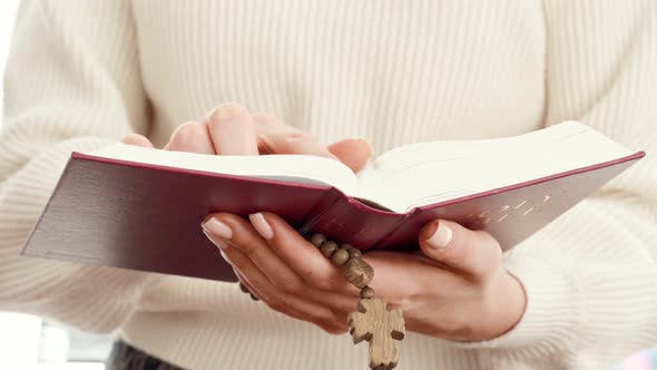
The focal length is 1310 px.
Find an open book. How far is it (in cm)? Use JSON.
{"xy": [319, 193], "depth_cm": 56.3}
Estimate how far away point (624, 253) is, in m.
0.791
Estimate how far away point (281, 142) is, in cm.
67.3
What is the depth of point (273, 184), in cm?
55.4
